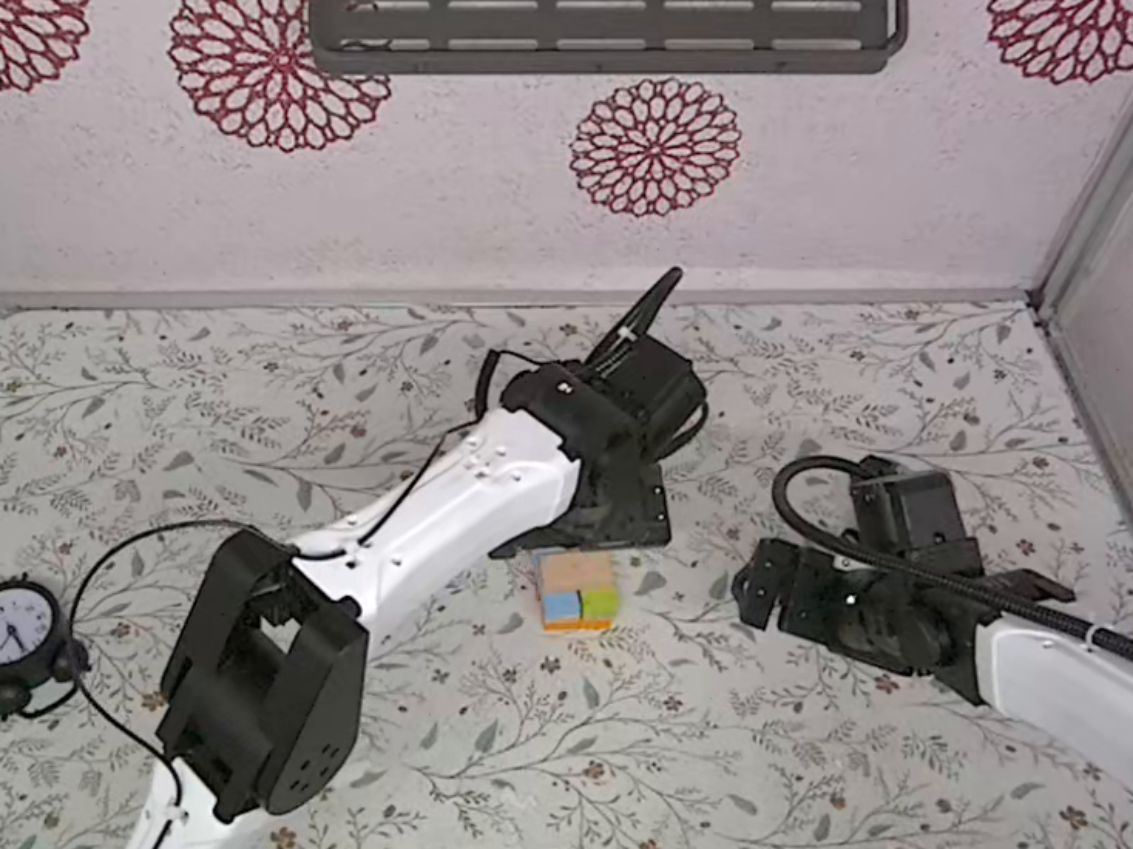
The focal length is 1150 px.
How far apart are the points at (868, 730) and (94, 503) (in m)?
0.708
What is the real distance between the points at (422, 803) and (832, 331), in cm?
66.1
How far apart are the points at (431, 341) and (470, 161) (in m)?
0.191
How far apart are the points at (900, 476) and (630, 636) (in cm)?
32.7
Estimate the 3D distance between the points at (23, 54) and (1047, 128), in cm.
98.3
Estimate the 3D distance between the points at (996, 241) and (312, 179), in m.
0.735
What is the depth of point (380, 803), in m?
0.893
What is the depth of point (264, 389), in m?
1.169
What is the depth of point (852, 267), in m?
1.273
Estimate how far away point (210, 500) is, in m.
1.073
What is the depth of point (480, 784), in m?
0.903
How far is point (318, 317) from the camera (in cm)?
123.3
